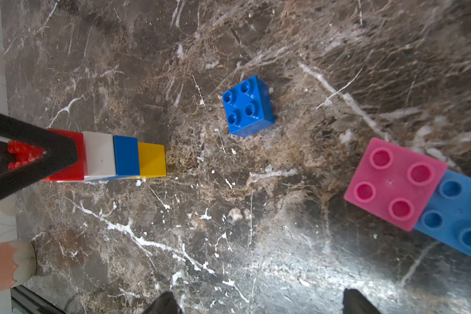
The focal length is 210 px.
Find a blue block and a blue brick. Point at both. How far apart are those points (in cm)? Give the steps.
Blue block: pixel (247, 103), depth ≈ 15.0 cm
Blue brick: pixel (125, 144), depth ≈ 17.8 cm
Gap across the image ≈ 10.8 cm
Depth gap = 17.8 - 15.0 = 2.8 cm
Distance = √(gap across the image² + depth gap²) = √(10.8² + 2.8²) = 11.2 cm
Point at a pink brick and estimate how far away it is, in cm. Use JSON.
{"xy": [397, 178], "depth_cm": 9.6}
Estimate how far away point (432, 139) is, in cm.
12.0
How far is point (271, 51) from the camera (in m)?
0.166
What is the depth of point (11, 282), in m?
0.411
